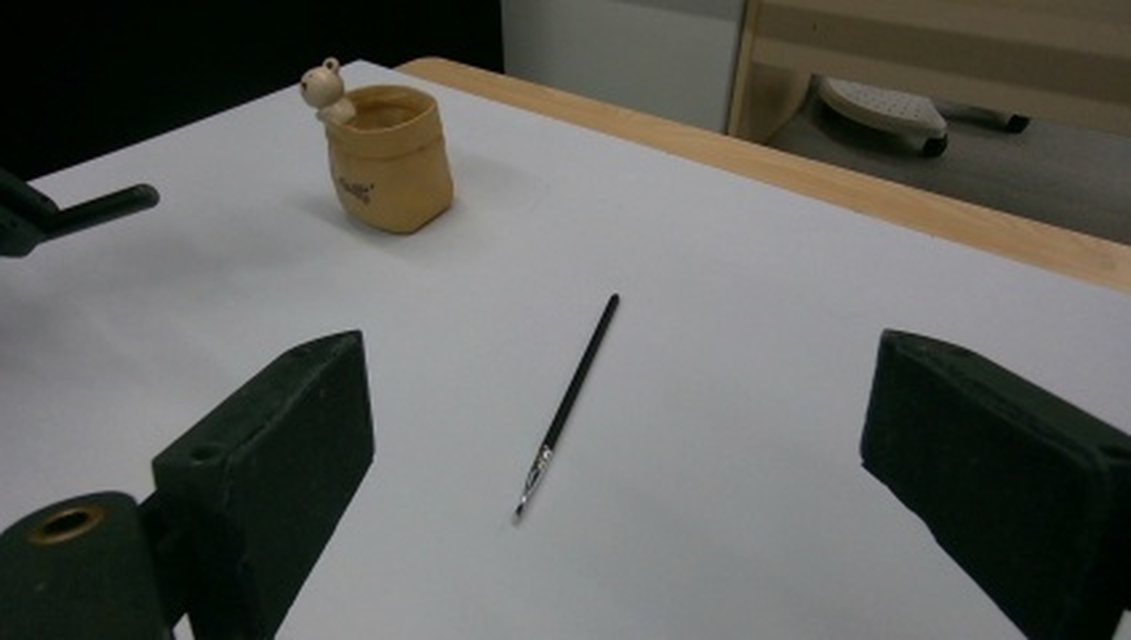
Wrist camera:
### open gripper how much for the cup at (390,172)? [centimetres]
7.6 centimetres

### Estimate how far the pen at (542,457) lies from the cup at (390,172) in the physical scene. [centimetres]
21.4 centimetres

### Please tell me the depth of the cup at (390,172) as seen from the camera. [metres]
0.368 metres

